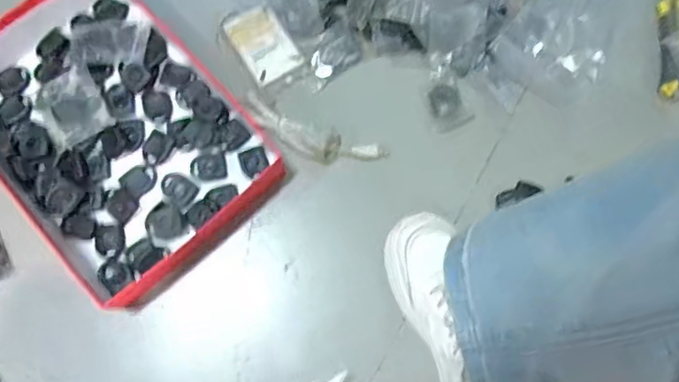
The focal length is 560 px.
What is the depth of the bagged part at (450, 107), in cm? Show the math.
Edge pixels: (433, 84), (457, 127)
Actual size ≈ 5.7 cm
Apparent size = √((457 − 433)² + (127 − 84)²) = 49 px
Distance from the camera = focal length × actual size / apparent size = 560 × 5.7 / 49 = 65.1 cm
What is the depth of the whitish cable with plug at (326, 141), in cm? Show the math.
Edge pixels: (246, 94), (387, 155)
Actual size ≈ 16.8 cm
Apparent size = √((387 − 246)² + (155 − 94)²) = 154 px
Distance from the camera = focal length × actual size / apparent size = 560 × 16.8 / 154 = 61.1 cm
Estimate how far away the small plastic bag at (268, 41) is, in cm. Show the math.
Edge pixels: (241, 11), (284, 76)
Actual size ≈ 9.0 cm
Apparent size = √((284 − 241)² + (76 − 11)²) = 78 px
Distance from the camera = focal length × actual size / apparent size = 560 × 9.0 / 78 = 64.6 cm
